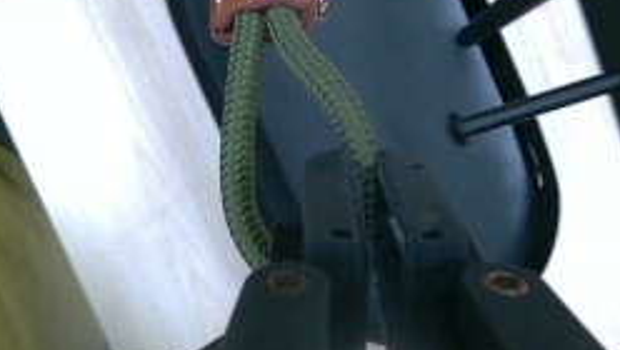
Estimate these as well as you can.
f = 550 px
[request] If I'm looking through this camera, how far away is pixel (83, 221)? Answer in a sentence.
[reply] Its depth is about 0.337 metres.
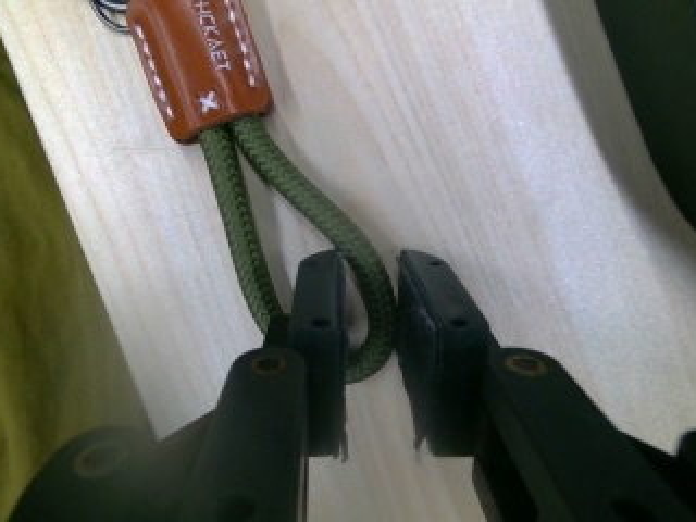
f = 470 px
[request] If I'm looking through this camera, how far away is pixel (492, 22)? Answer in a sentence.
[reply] Its depth is about 0.103 metres.
